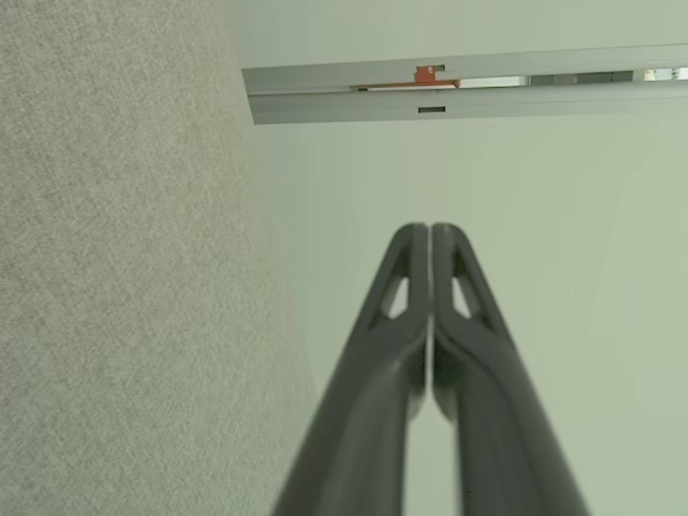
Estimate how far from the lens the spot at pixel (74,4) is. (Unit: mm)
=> around 228 mm
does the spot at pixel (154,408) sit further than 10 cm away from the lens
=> yep
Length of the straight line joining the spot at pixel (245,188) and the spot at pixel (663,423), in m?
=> around 0.93 m
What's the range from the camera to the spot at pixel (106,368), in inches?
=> around 10 in
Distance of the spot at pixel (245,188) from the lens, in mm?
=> around 403 mm
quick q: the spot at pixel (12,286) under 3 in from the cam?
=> nope
